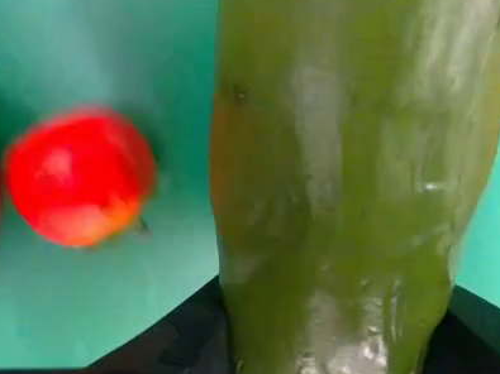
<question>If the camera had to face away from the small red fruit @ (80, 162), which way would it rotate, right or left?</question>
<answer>right</answer>
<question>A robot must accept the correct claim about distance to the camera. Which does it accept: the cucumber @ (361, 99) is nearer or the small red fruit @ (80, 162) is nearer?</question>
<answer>the cucumber is nearer</answer>
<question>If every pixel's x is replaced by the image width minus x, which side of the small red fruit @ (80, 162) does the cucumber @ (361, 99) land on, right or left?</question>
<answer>left</answer>
